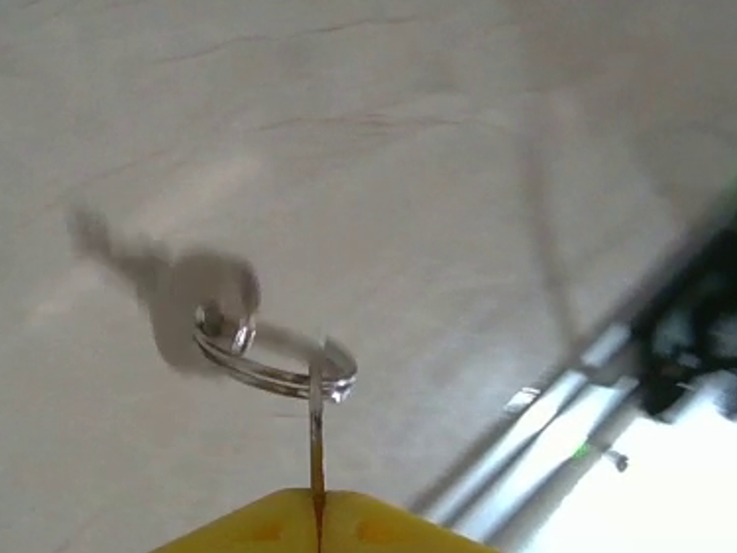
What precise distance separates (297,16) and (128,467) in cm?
13.0

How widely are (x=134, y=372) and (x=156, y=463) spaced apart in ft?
0.10

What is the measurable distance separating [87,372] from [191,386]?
0.03 metres

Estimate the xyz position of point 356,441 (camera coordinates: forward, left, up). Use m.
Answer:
(0.266, 0.004, -0.056)

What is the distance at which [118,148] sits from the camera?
181mm

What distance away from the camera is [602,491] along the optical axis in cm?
38.9

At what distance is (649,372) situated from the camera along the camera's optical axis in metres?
0.38

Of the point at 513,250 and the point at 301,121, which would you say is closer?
the point at 301,121

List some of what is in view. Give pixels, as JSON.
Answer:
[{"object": "key ring", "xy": [272, 355]}]

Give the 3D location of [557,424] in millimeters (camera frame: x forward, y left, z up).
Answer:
(345, -82, -64)

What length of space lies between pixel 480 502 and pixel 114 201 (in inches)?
8.20

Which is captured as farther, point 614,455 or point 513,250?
point 614,455

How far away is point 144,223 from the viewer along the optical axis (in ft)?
0.63

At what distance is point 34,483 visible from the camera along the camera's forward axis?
192 mm

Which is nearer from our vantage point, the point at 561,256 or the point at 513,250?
the point at 513,250

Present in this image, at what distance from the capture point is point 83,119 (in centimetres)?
17.3

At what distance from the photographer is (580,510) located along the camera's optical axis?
1.246ft

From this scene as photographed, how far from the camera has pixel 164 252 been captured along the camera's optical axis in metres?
0.20
